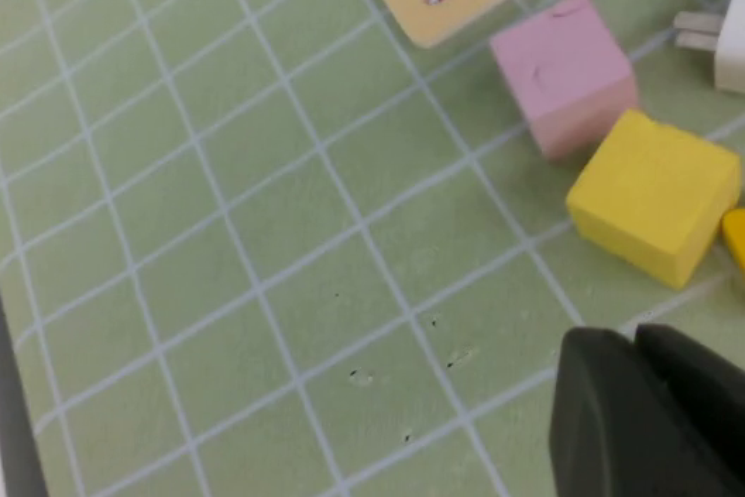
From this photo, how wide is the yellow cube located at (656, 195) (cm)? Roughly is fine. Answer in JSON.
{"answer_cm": 4}
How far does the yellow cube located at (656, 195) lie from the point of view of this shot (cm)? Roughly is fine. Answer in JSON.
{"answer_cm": 26}
